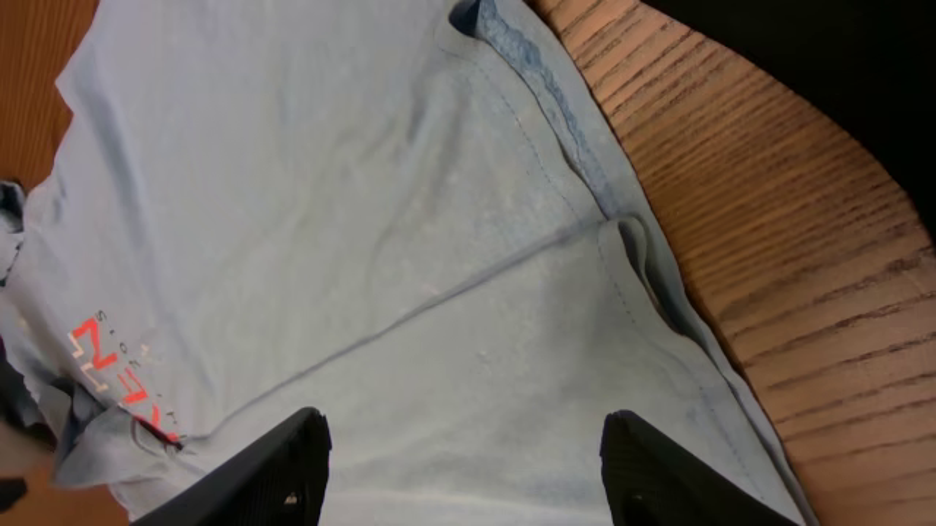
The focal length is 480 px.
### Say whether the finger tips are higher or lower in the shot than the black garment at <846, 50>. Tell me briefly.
In the shot, the finger tips appear lower than the black garment at <846, 50>.

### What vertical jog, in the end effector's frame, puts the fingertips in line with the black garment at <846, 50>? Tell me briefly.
Shift 7.0 centimeters up.

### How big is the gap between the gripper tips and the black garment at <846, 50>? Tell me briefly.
12.9 centimeters.

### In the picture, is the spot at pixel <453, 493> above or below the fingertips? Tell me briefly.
The spot at pixel <453, 493> appears below the fingertips in the picture.

